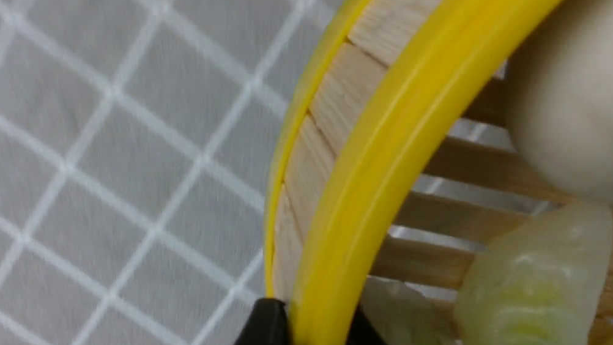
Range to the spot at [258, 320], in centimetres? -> 10.2 cm
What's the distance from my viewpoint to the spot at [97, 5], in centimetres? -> 24.4 cm
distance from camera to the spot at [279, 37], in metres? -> 0.251 m
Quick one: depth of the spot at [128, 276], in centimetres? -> 26.9 cm
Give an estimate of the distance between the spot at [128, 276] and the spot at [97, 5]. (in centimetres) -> 12.7 cm
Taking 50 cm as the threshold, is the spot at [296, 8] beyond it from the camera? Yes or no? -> No
